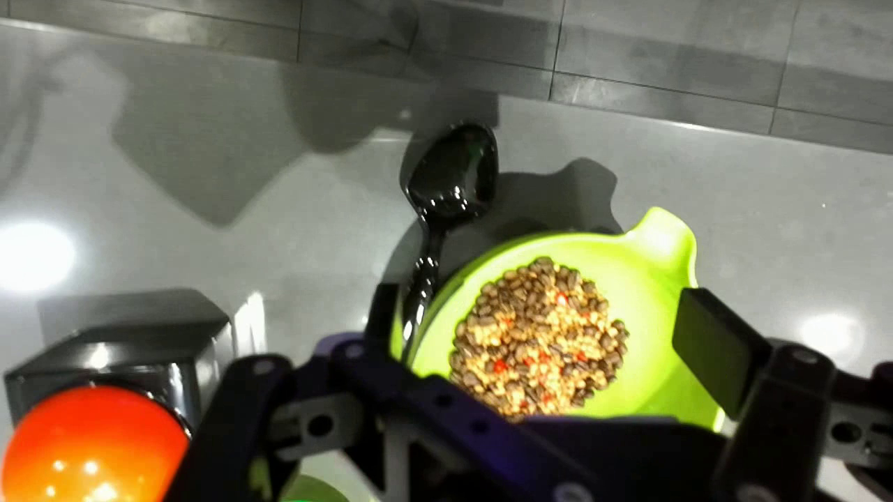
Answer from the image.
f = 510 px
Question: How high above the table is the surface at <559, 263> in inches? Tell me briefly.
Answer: Its height is 0.8 inches.

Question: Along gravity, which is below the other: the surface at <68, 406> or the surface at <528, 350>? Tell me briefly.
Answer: It's the surface at <528, 350>.

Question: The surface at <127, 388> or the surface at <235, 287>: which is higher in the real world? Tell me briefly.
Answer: The surface at <127, 388> is higher.

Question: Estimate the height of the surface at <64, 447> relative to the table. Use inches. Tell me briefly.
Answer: Its height is 4.1 inches.

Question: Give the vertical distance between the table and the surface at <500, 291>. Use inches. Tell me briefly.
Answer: Its height is 0.7 inches.

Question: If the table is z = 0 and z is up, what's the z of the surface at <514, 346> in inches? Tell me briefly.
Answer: Its height is 0.6 inches.

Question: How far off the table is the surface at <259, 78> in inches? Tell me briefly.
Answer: Its height is 0.0 inches.

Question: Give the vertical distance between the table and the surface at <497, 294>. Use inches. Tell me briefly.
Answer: Its height is 0.7 inches.

